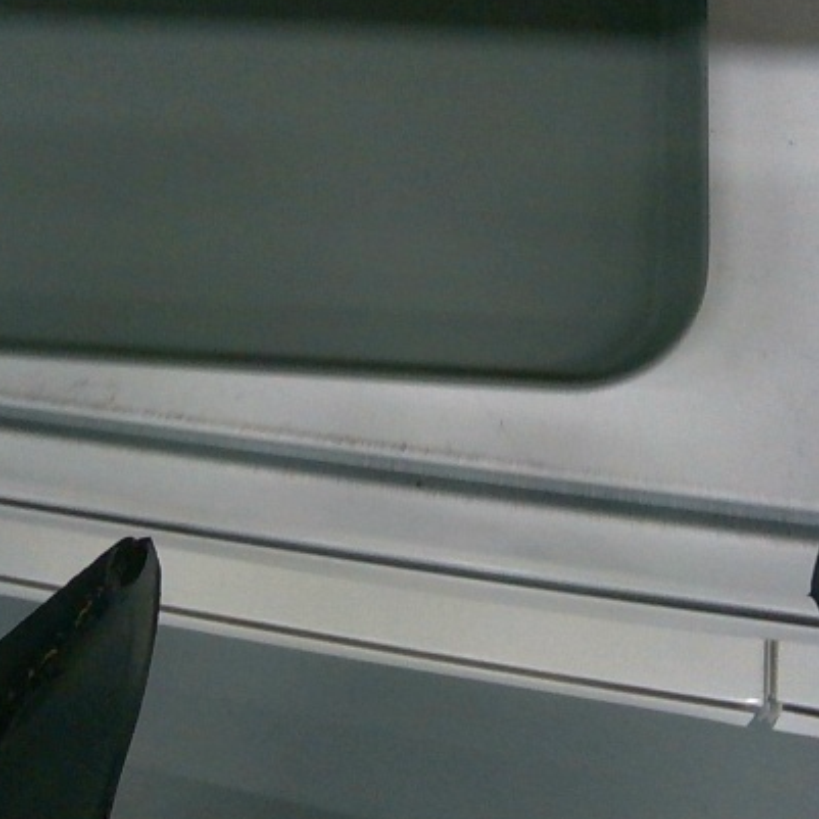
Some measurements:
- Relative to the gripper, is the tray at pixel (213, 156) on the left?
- yes
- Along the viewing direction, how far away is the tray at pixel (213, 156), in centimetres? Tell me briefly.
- 23.2 cm, roughly.
